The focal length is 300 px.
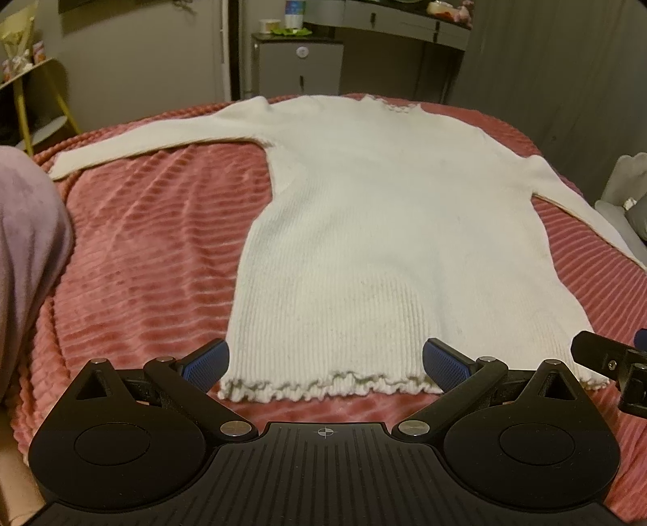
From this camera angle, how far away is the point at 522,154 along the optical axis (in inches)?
19.93

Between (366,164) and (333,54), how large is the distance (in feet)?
3.899

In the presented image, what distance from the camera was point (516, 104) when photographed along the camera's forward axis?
1.129 metres

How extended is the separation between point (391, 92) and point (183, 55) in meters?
1.382

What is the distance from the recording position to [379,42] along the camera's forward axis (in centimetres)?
150.5

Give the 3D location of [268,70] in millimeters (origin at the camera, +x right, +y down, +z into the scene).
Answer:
(-265, -912, 1170)

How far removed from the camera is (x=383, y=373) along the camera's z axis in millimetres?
213

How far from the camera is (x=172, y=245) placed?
271mm

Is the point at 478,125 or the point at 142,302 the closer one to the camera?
the point at 142,302

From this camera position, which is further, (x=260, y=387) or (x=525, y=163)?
(x=525, y=163)

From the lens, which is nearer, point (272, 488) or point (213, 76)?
point (272, 488)

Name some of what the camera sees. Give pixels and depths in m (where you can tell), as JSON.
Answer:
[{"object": "pink ribbed bedspread", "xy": [141, 263], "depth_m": 0.254}, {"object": "yellow shelf", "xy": [22, 113]}, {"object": "white ribbed long-sleeve sweater", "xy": [384, 226], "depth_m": 0.309}]

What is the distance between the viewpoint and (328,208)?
0.313 m

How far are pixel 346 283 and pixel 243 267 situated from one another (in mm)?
91

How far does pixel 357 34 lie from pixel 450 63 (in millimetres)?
603

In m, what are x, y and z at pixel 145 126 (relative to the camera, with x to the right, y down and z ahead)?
(-0.306, -0.240, 0.409)

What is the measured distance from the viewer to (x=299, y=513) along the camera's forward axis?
0.126ft

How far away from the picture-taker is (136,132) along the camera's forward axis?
0.401 metres
